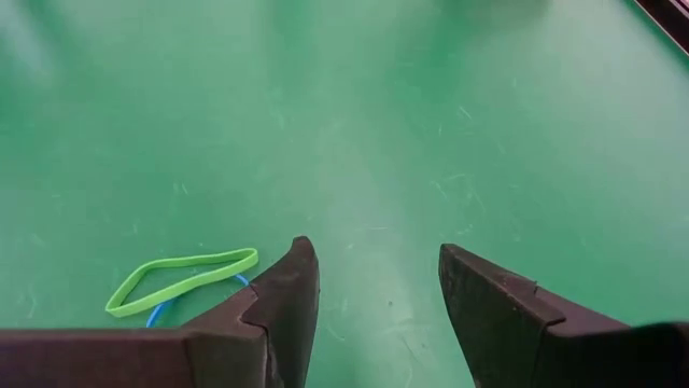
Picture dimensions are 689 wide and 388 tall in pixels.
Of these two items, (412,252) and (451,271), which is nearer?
(451,271)

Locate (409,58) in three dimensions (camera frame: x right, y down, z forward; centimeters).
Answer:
(5.3, -12.0, 30.7)

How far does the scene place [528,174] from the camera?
0.838 feet

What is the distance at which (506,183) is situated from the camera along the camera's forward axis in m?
0.249

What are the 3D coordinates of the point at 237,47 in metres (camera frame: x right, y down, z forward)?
(-0.095, -0.125, 0.294)

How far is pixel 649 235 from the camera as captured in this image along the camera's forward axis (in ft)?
0.782

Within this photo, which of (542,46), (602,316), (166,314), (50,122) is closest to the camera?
(602,316)

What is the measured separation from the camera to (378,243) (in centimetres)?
21.9

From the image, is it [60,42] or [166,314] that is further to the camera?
[60,42]

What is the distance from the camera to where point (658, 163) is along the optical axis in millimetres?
273

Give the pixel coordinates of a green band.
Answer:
[184,277]

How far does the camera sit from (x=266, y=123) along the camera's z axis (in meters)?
0.257

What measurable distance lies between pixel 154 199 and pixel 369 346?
159 mm

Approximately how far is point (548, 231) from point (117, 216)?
0.277 m

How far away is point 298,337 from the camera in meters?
0.079

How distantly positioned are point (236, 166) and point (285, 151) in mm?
35

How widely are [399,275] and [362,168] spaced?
7.8 centimetres

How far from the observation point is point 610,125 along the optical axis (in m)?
0.288
